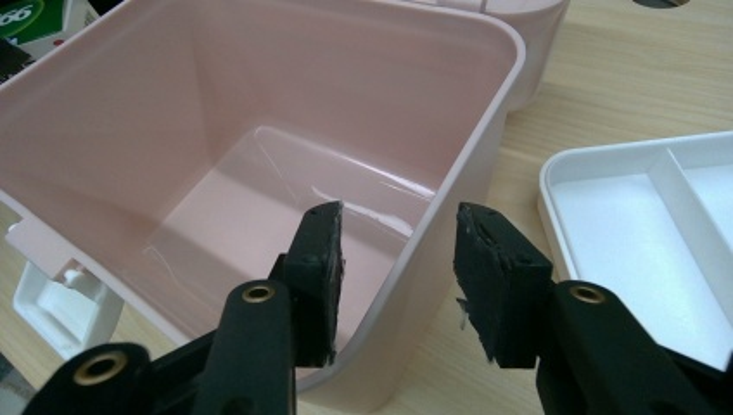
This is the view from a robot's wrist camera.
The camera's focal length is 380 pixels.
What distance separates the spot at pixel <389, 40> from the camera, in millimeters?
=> 189 mm or so.
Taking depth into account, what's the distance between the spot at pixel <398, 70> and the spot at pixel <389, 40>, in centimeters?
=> About 1.6 cm.
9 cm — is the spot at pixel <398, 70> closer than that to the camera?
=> no
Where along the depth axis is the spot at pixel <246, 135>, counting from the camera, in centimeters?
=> It's roughly 31.1 cm from the lens.
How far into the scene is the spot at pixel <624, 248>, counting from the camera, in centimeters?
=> The spot at pixel <624, 248> sits about 21.8 cm away.
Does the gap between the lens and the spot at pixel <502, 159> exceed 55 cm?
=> no
